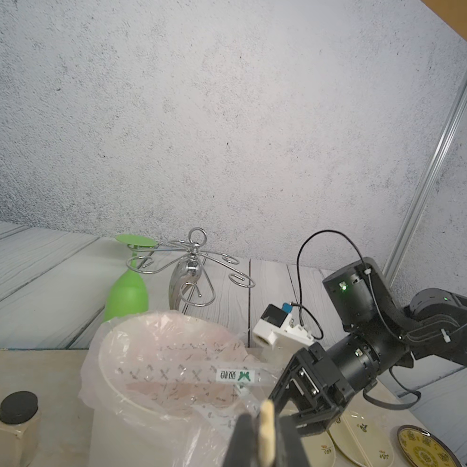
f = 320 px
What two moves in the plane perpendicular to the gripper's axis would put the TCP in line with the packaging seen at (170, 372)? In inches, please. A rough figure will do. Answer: 4 inches left / 9 inches down
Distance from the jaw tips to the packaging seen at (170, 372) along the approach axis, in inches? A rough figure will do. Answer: About 9 inches
